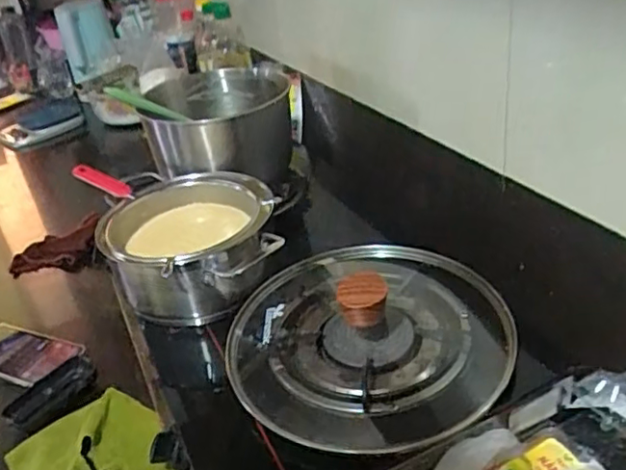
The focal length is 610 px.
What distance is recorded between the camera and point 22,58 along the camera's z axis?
197.9 cm

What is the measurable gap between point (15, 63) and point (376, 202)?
151.5cm

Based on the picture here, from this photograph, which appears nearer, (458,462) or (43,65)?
(458,462)

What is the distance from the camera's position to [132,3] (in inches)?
75.68

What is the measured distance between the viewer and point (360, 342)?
2.068 feet

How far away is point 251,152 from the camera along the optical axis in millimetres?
876

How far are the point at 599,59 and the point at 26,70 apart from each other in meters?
1.876

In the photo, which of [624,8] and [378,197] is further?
[378,197]

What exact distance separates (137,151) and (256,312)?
100.8 cm

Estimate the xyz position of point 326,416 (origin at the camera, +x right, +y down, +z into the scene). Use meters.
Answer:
(0.012, 0.167, 0.562)

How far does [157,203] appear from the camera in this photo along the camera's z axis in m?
0.788

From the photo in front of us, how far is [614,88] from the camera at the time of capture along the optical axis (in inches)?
24.09

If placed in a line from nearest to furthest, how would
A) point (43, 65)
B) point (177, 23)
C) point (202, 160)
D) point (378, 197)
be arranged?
point (202, 160), point (378, 197), point (177, 23), point (43, 65)

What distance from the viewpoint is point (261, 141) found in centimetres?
85.8

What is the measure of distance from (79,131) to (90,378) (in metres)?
1.188

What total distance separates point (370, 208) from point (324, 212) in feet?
0.390

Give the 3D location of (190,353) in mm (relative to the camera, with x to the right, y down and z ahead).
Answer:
(-146, 142, 729)

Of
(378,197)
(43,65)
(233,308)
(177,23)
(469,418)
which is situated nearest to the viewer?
(469,418)

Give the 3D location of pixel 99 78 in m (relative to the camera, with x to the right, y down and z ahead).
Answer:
(-0.592, -0.434, 1.698)

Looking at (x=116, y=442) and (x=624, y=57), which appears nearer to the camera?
(x=624, y=57)

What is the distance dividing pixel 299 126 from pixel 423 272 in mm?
540

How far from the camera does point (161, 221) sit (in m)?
0.823

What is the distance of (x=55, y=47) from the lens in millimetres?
1929
